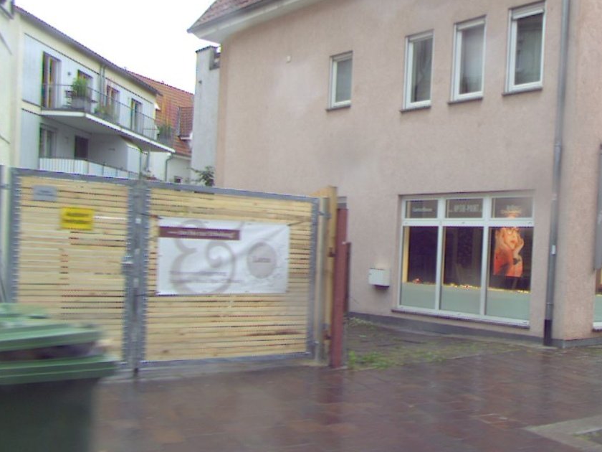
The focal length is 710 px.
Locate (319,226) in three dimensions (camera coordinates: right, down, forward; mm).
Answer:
(226, 10, 8322)

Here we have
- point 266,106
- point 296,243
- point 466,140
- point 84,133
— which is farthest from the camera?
point 84,133

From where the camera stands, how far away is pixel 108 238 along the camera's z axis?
704cm

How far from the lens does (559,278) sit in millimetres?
10072

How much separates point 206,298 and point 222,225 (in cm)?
75

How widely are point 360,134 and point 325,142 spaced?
107 centimetres

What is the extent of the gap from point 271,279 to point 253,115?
9.26 m

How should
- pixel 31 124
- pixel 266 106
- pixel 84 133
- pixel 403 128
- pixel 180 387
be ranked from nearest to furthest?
1. pixel 180 387
2. pixel 403 128
3. pixel 266 106
4. pixel 31 124
5. pixel 84 133

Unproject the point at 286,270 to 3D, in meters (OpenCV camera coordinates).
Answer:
(-0.16, 0.49, 8.05)

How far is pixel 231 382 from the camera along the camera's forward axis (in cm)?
767

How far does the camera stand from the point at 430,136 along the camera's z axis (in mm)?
12249

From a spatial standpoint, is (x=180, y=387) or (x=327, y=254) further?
(x=327, y=254)

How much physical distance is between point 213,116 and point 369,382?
33.7 feet

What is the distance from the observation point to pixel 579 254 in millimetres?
10353

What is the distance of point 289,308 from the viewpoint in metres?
8.05

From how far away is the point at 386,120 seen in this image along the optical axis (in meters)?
13.1

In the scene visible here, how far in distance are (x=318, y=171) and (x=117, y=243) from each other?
26.0 ft

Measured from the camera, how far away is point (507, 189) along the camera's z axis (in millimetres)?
10990

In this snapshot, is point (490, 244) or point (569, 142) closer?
point (569, 142)

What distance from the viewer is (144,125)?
40.2m

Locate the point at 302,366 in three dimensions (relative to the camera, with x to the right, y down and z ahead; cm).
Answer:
(2, 155, 809)

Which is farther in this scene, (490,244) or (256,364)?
(490,244)

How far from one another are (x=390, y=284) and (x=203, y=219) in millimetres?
6102
